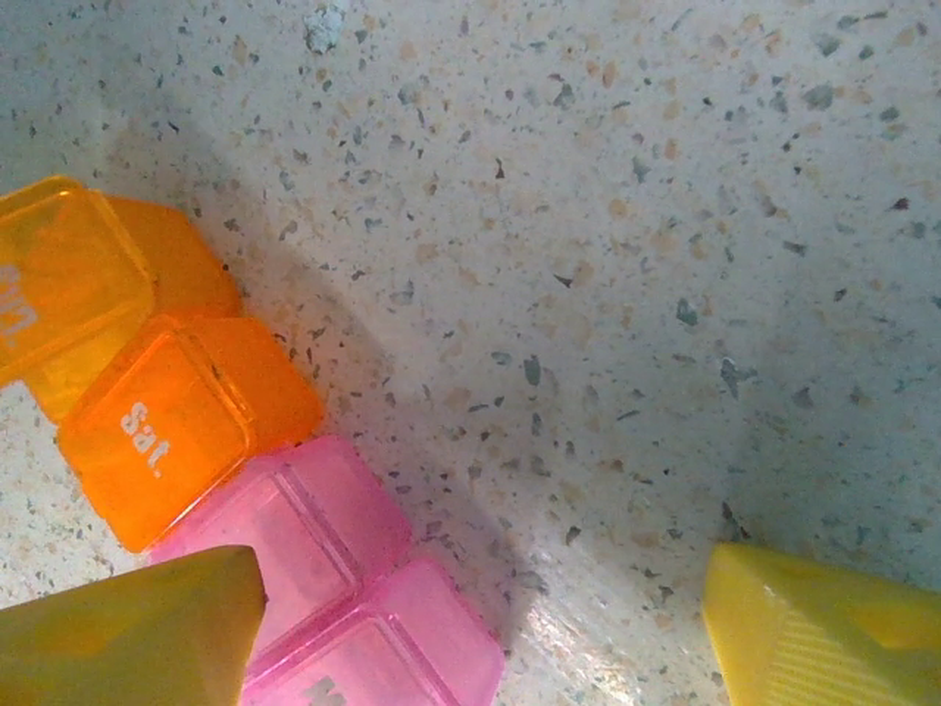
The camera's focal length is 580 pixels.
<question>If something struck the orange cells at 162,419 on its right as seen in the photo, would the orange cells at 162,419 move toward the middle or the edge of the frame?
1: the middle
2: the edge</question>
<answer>2</answer>
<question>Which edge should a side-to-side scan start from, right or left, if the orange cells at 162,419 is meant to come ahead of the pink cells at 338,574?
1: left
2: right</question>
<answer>1</answer>
